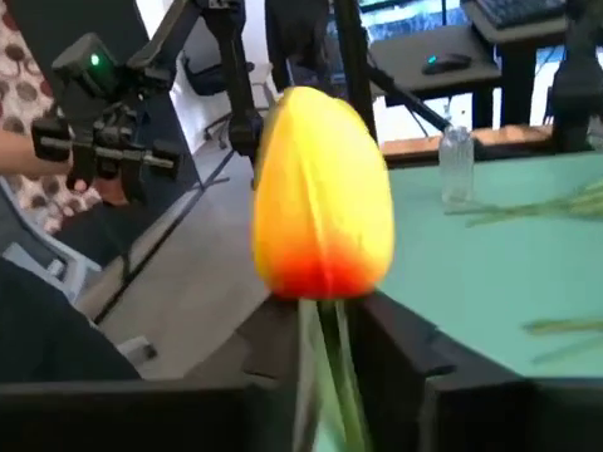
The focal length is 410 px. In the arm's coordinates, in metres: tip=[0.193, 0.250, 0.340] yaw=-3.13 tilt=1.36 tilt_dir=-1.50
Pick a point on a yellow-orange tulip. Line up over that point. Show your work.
Yellow-orange tulip: at (324, 239)
Where the gripper would land: (331, 295)
Error right in the picture ≈ 0.005 m
Error up in the picture ≈ -0.011 m, ignoring height (the point only appears above the landing spot because of the viewpoint)
Picture right, in the arm's axes = (cos(yaw), sin(yaw)) = (cos(-3.13), sin(-3.13)) = (-1.000, -0.012)
Picture up, in the arm's axes = (-sin(yaw), cos(yaw)) = (0.012, -1.000)
Move = error right × picture right + error up × picture up = 0.005 × (-1.000, -0.012) + (-0.011) × (0.012, -1.000) = (-0.005, 0.011) m
New position = tip + move = (0.193, 0.250) + (-0.005, 0.011) = (0.188, 0.261) m
Length of the move = √((-0.005)² + 0.011²) = 0.012 m
Lined up before moving (within 0.02 m)? 0.012 < 0.02, so yes
